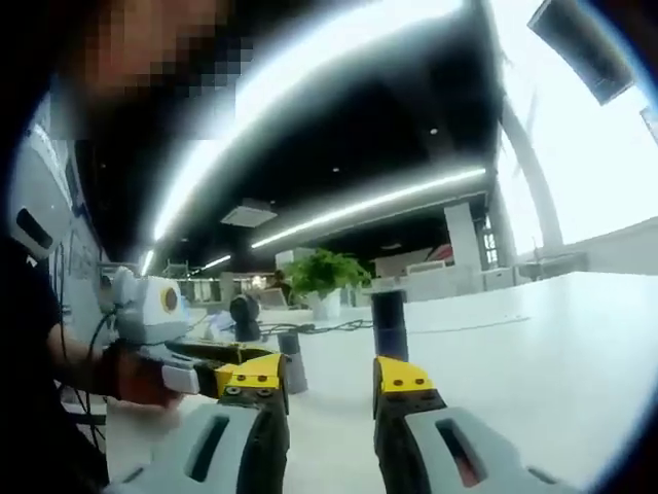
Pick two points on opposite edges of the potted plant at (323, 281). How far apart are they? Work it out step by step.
Real span ≈ 28.4 cm
Edges: (304, 298), (352, 258)
Span in pixels = √((352 − 304)² + (298 − 258)²) = 62 px
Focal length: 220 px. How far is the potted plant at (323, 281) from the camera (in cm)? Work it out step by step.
Depth = focal length × real span ÷ span in pixels = 220 × 28.4 ÷ 62 = 100.8 cm
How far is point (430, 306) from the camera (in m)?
0.893
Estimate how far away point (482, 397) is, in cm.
14.5
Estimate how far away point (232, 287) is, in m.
4.873
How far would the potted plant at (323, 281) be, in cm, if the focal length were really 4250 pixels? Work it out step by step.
Depth = focal length × real span ÷ span in pixels = 4250 × 28.4 ÷ 62 = 1946.8 cm
